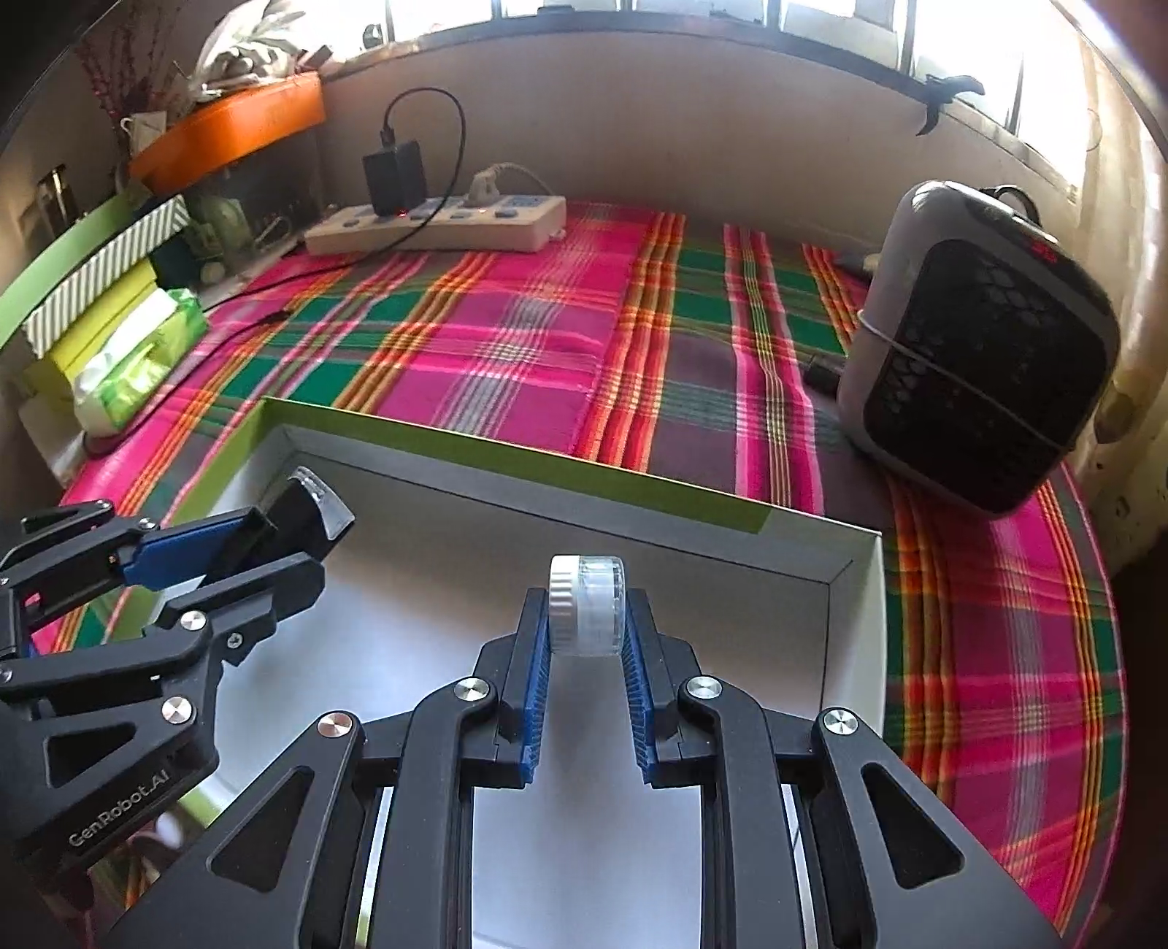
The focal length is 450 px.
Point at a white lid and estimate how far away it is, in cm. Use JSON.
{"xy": [588, 606], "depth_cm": 10.4}
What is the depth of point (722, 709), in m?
0.072
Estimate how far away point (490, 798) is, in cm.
10.5
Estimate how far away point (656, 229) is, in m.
0.339
